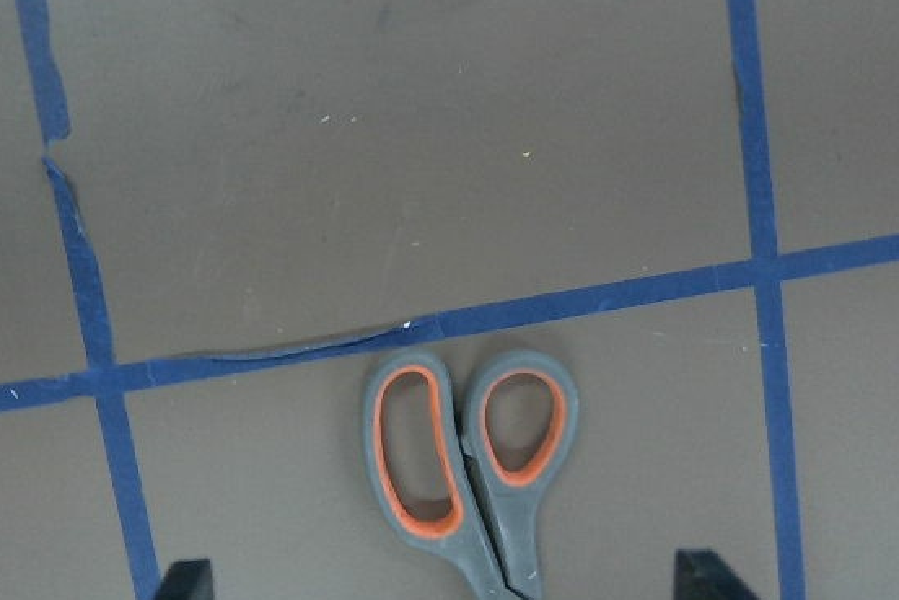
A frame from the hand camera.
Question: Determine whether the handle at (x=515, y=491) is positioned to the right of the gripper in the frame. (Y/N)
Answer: Y

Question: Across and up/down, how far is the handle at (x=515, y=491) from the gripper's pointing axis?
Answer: right by 1.4 in, down by 0.9 in

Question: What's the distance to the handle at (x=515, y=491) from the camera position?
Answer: about 10.6 in

